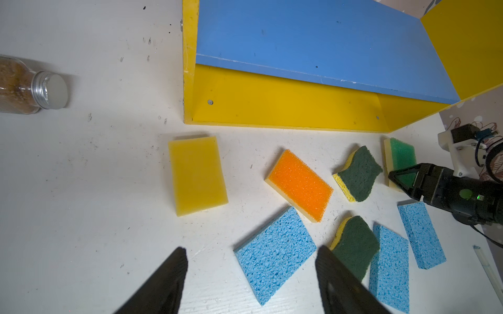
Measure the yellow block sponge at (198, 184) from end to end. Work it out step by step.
True span ≈ 9.7 cm
Edges: (192, 138), (202, 210)
Span in pixels = √((202 - 192)² + (210 - 138)²) = 73 px
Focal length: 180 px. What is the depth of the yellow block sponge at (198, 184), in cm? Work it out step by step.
Depth = focal length × true span / span in pixels = 180 × 9.7 / 73 = 23.9 cm
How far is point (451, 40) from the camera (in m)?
0.352
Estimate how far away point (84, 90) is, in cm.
26.3
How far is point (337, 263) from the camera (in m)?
0.079
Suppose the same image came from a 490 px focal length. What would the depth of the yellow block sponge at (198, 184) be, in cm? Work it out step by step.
Depth = focal length × true span / span in pixels = 490 × 9.7 / 73 = 65.1 cm
